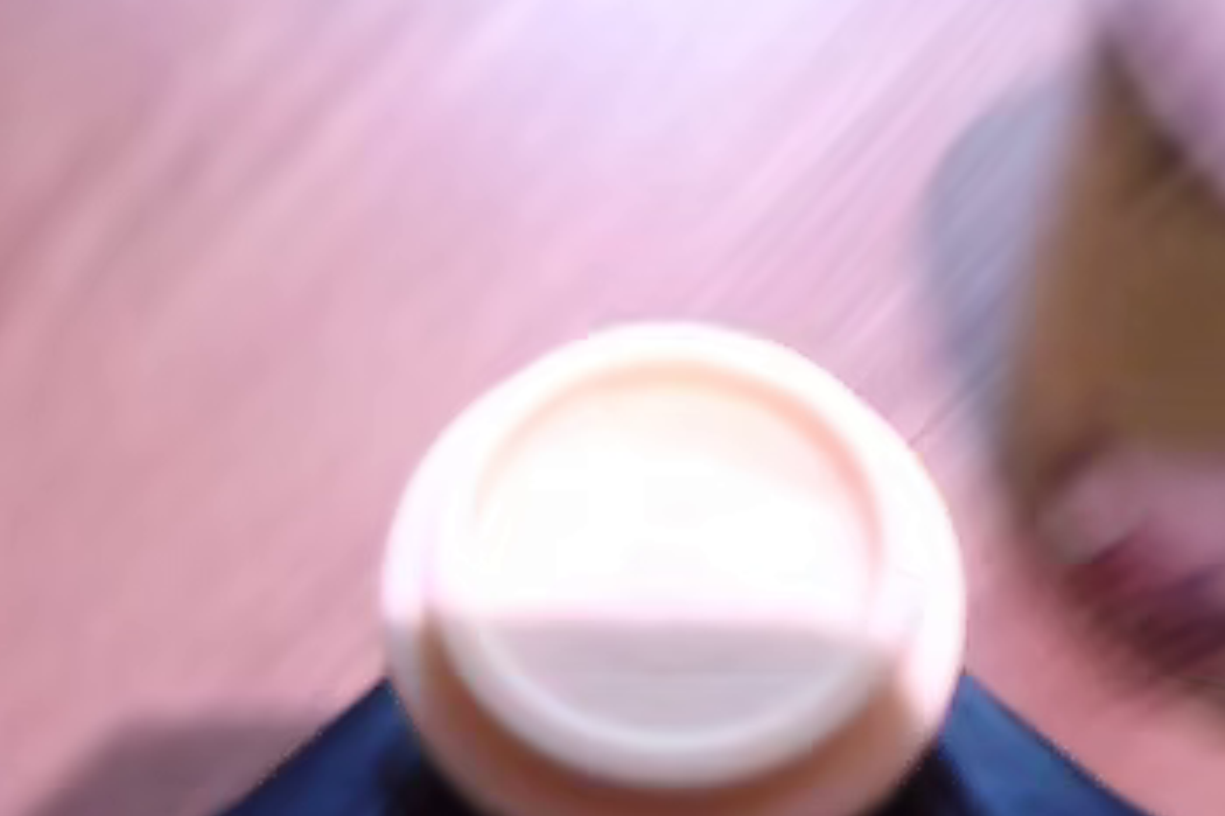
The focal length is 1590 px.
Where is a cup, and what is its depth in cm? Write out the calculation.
Position in the image: (677, 565)
Edge pixels: (472, 406), (873, 807)
Size in pixels = √((873 - 472)² + (807 - 406)²) = 567 px
Real size ≈ 3.2 cm
Depth = focal length × real size / size in pixels = 1590 × 3.2 / 567 = 9.0 cm
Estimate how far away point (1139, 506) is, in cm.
15.6
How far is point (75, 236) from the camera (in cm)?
21.4
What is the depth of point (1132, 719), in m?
0.176
